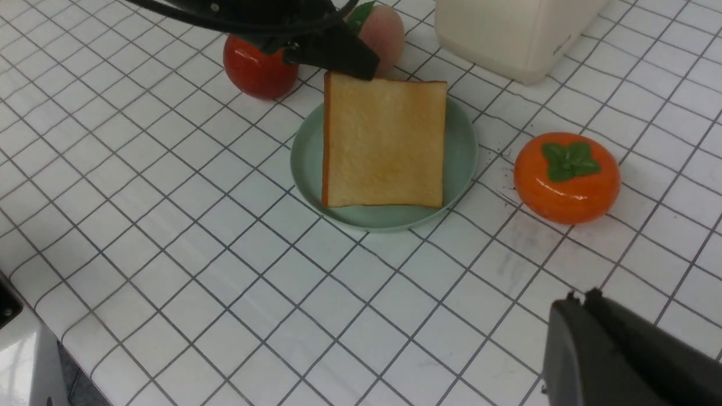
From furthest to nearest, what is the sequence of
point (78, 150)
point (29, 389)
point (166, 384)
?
point (78, 150) → point (29, 389) → point (166, 384)

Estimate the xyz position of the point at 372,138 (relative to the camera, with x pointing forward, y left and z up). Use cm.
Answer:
(48.3, -1.0, 5.9)

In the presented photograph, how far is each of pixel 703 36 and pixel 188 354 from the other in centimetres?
62.3

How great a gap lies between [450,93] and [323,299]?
27.0cm

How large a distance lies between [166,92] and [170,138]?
78 mm

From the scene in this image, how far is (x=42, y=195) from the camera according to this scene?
22.77 inches

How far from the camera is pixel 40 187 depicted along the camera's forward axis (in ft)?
1.921

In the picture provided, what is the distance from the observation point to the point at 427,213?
0.496m

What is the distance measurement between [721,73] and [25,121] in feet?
2.579

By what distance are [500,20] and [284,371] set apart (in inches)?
14.76

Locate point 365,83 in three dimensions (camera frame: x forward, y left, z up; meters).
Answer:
(0.479, -0.005, 0.108)

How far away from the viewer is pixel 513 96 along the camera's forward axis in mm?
567

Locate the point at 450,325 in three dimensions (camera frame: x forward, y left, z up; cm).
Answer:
(43.9, -7.5, -10.2)

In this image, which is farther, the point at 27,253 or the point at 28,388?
the point at 27,253

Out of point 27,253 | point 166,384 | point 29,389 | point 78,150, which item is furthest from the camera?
point 78,150

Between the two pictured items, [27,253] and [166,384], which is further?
[27,253]

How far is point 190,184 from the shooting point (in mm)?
560

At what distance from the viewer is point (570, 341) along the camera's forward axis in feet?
0.301

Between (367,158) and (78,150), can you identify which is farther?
(78,150)

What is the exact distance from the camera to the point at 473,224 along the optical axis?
19.22 inches

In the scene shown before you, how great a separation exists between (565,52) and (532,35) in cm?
11.8

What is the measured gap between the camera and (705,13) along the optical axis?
1.960 ft

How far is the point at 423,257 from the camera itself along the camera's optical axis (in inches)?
18.74
